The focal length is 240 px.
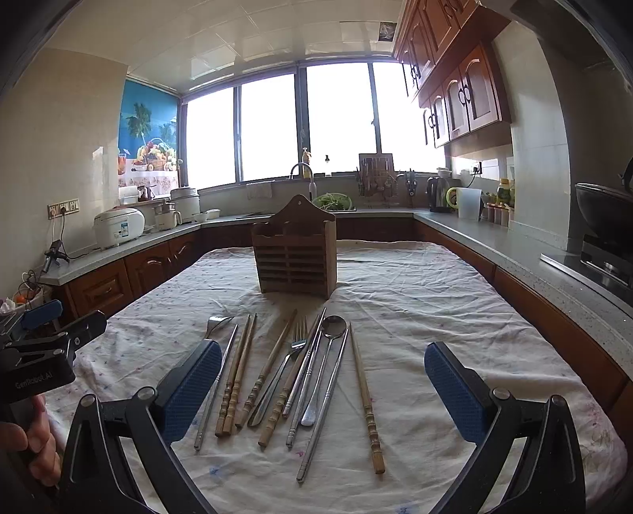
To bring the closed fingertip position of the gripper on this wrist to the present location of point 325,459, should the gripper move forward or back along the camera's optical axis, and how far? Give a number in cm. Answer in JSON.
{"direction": "forward", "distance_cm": 1.9}

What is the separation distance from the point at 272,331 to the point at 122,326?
0.308 meters

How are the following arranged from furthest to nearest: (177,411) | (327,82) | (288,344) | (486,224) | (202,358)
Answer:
(327,82) > (486,224) > (288,344) > (202,358) > (177,411)

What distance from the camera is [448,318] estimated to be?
0.329 meters

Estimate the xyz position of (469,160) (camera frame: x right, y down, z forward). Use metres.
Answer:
(1.127, -0.848, 1.470)

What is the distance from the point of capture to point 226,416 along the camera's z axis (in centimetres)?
18.8

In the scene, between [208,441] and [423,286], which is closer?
[208,441]

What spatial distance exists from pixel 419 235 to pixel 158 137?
7.966ft

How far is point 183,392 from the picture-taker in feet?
0.227

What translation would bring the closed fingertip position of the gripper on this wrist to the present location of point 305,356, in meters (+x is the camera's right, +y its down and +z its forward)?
(-0.021, 0.066, 0.151)

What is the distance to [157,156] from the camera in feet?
5.736

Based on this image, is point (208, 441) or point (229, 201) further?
point (229, 201)

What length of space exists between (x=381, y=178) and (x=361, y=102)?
2.838ft

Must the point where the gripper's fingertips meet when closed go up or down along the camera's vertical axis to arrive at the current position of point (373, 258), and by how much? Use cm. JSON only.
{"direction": "up", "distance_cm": 7.1}

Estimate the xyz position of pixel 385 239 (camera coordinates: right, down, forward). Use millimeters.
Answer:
(387, -193, 1429)

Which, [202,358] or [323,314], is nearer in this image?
[202,358]

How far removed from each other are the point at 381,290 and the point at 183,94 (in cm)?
295.6

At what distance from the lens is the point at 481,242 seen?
1.859 feet

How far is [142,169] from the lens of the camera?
5.181ft

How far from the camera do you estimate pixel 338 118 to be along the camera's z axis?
1.885m

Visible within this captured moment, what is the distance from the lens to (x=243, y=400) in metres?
0.214

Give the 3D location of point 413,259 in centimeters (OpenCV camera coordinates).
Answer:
(24.7, -3.2, 62.4)

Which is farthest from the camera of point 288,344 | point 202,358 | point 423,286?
point 423,286

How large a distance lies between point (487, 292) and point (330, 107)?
2.139 metres

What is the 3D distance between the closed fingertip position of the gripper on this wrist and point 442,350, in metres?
0.063

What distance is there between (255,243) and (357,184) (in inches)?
63.09

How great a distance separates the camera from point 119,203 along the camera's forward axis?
4.189ft
